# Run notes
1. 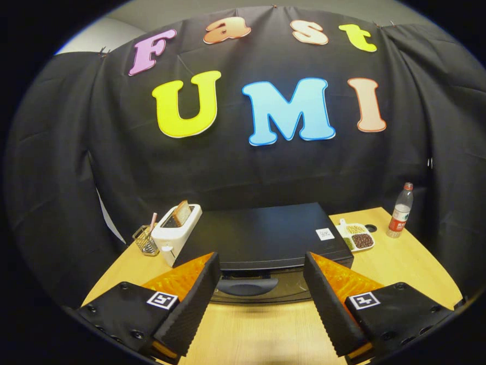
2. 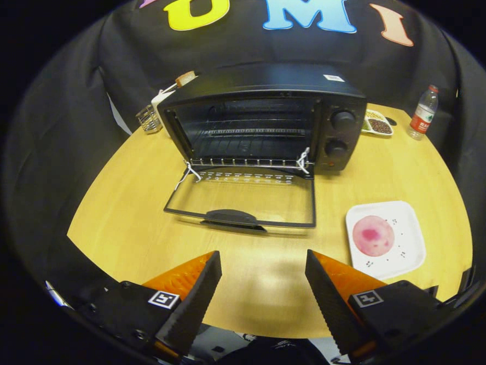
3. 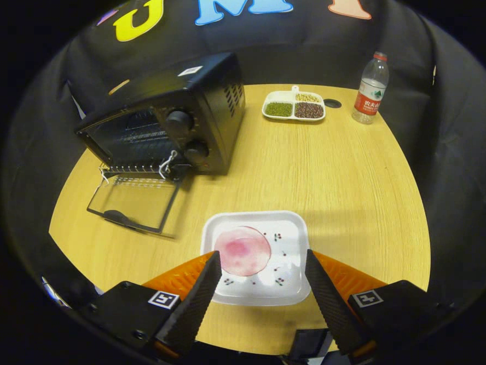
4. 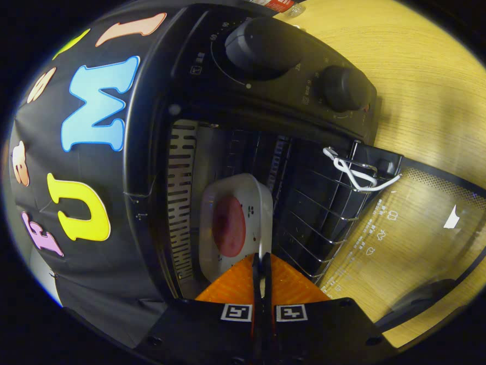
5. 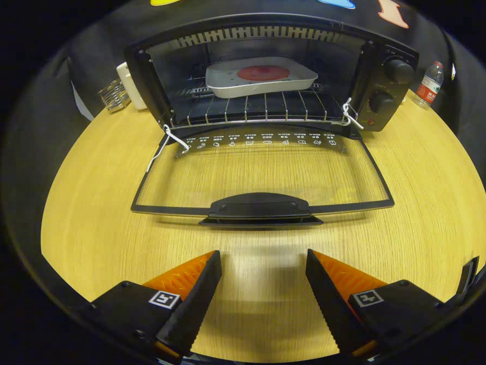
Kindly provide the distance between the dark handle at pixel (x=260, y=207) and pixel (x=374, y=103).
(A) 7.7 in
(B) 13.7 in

A

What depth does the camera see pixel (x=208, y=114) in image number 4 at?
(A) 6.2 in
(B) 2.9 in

B

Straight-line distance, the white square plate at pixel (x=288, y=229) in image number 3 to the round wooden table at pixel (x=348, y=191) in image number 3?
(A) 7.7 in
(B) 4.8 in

B

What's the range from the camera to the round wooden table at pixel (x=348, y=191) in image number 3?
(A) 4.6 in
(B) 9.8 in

B

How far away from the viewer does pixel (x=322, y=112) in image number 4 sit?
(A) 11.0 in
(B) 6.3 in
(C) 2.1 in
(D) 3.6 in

D

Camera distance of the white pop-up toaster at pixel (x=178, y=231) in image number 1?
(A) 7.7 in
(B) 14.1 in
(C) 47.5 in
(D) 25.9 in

B

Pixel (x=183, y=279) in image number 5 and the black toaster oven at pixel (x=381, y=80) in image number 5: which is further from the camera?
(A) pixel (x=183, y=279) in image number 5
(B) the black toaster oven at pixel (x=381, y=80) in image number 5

B

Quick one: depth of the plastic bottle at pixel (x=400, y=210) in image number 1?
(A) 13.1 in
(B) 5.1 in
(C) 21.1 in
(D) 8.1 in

A

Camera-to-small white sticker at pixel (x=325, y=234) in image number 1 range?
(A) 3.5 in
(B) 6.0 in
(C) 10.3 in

C

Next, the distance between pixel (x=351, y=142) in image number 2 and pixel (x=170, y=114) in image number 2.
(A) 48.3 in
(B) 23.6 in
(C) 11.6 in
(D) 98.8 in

C

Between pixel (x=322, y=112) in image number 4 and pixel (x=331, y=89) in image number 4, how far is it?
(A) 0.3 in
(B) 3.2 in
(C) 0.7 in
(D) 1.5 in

C

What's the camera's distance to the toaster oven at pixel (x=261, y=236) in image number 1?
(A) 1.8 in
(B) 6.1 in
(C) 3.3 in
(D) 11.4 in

D

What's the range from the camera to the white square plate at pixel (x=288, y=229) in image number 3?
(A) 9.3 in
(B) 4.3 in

A

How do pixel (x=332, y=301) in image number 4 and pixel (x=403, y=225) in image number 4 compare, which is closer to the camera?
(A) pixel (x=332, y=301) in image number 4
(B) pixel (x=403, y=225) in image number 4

A

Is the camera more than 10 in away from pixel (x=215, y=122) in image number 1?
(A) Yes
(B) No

A

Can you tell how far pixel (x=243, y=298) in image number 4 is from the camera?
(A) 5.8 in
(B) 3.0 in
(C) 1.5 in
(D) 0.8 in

B

